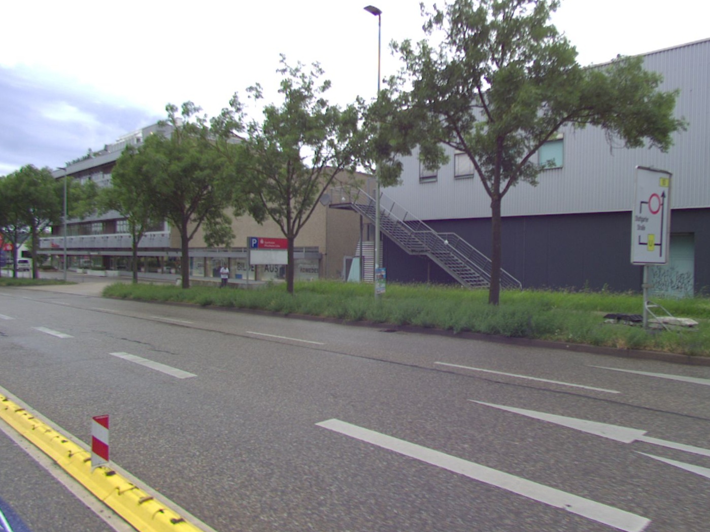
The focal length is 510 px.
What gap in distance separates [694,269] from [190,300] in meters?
22.2

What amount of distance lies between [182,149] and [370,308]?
16.9 metres

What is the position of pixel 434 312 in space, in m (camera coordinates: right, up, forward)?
(2.01, -1.13, 12.69)

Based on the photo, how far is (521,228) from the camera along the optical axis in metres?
26.4

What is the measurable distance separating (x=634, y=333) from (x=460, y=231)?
2057 cm

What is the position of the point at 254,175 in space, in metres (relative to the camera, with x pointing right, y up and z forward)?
(-3.94, 3.50, 20.38)

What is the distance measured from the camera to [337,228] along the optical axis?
141 feet

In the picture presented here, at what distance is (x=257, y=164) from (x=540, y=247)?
48.5ft

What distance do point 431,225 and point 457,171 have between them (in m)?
3.70

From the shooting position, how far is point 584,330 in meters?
9.93

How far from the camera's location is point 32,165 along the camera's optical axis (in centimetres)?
4965

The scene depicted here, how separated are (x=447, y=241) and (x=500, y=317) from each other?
18.3 m

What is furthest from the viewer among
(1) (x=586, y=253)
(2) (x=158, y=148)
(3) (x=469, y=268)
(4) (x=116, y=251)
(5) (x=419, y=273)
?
(4) (x=116, y=251)

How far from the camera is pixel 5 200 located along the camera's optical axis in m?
48.3

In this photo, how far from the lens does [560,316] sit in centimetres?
1044

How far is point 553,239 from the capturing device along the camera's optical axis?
82.4 ft

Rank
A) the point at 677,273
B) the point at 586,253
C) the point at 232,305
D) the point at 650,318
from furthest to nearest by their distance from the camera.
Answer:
1. the point at 586,253
2. the point at 677,273
3. the point at 232,305
4. the point at 650,318

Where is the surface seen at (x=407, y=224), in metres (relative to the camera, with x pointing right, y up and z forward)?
(3.40, 2.56, 32.14)

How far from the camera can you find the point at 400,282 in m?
24.8

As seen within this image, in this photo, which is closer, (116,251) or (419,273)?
(419,273)

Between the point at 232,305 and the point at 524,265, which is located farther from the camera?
the point at 524,265

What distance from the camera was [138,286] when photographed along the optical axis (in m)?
31.9

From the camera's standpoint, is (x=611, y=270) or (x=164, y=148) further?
(x=164, y=148)
